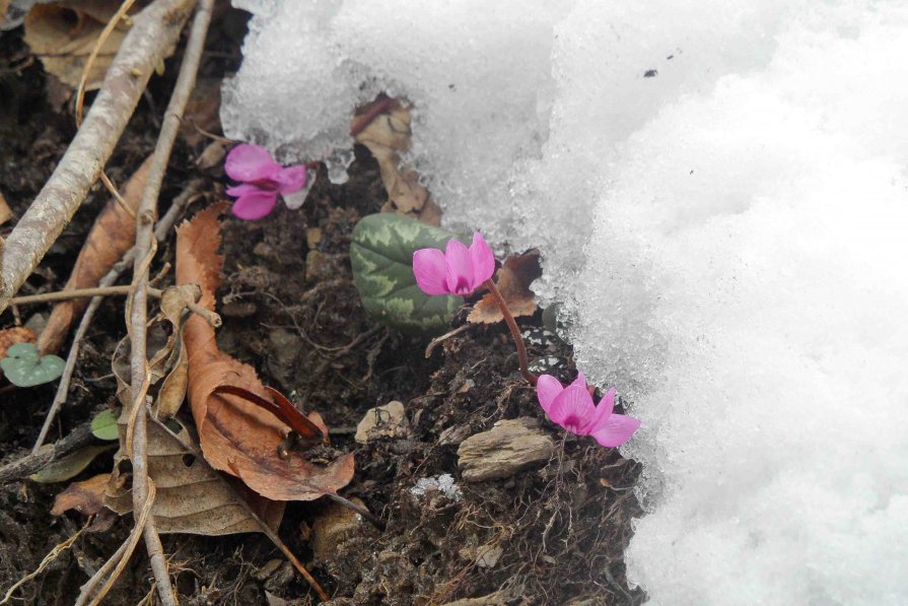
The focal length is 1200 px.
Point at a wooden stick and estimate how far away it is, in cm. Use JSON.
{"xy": [96, 304], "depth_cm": 33.7}
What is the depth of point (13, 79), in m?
0.379
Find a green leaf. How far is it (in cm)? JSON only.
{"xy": [396, 272], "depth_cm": 32.9}
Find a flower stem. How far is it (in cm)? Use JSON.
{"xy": [512, 331], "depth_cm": 29.6}
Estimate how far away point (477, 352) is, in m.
0.315
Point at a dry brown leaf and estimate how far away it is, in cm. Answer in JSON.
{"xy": [235, 415], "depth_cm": 31.6}
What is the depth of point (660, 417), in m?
0.284
